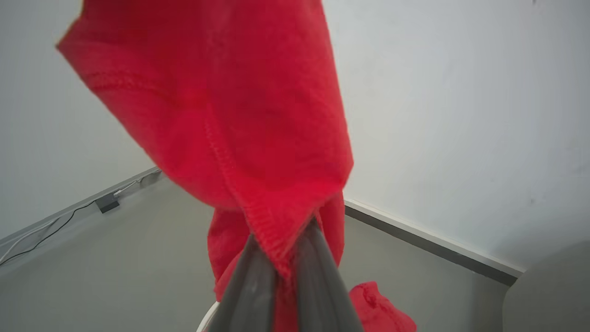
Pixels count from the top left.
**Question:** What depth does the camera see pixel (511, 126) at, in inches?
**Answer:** 16.3 in.

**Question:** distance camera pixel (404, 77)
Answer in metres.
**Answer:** 0.491 m.

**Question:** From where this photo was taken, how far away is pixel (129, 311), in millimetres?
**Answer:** 548 mm.

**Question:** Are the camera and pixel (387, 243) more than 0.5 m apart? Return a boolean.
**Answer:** True

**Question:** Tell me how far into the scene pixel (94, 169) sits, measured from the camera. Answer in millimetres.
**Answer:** 655 mm.

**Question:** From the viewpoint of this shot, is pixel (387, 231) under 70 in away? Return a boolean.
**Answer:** True

